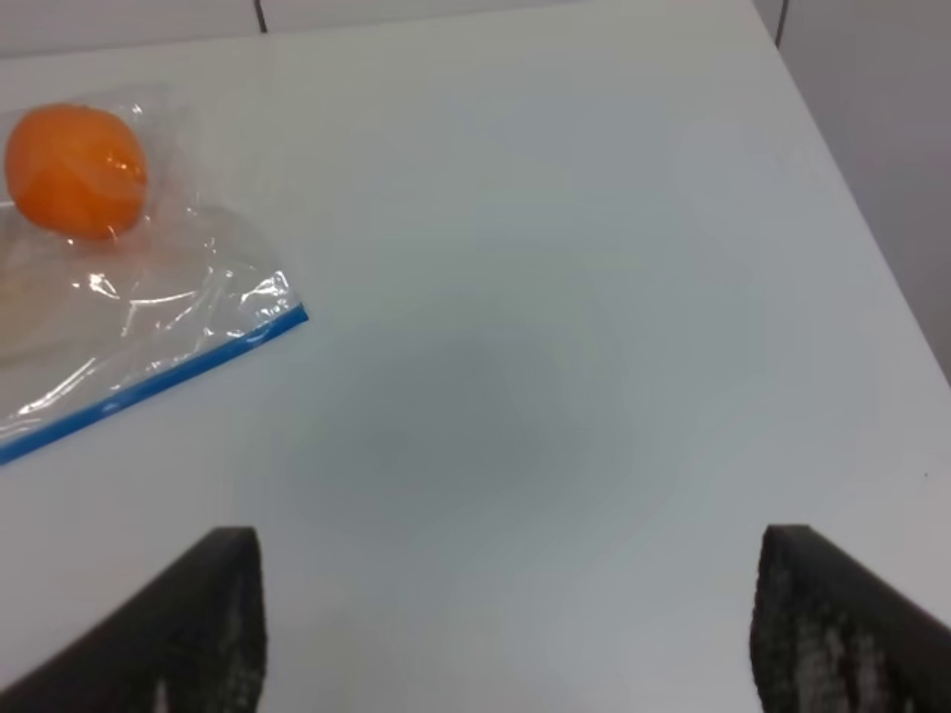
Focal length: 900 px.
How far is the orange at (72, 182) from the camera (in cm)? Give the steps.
True span ≈ 7.0 cm
Edge pixels: (63, 231), (88, 108)
Span in pixels = √((88 − 63)² + (231 − 108)²) = 126 px
Depth = focal length × true span ÷ span in pixels = 900 × 7.0 ÷ 126 = 50.0 cm
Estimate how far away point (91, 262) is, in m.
0.524
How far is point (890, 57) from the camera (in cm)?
71.9
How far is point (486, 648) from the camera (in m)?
0.382
